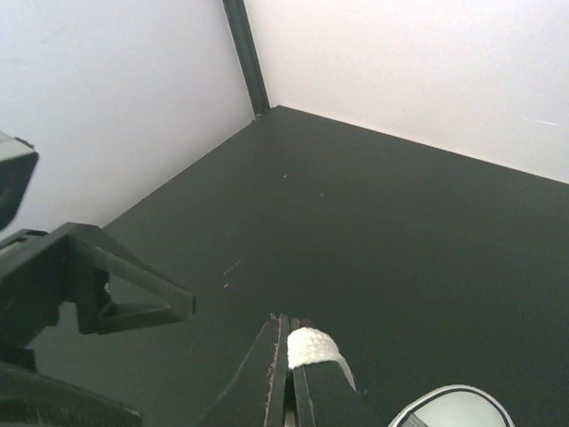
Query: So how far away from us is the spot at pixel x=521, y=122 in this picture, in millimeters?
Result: 486 millimeters
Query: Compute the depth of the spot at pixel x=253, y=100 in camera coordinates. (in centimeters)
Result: 83.8 centimeters
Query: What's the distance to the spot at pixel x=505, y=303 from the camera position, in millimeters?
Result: 386 millimeters
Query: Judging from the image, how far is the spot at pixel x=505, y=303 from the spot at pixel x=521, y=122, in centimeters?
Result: 25.4 centimeters
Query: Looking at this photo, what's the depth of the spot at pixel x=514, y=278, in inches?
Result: 15.9 inches
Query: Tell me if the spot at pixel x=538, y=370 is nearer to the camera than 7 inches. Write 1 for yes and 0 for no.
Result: 0
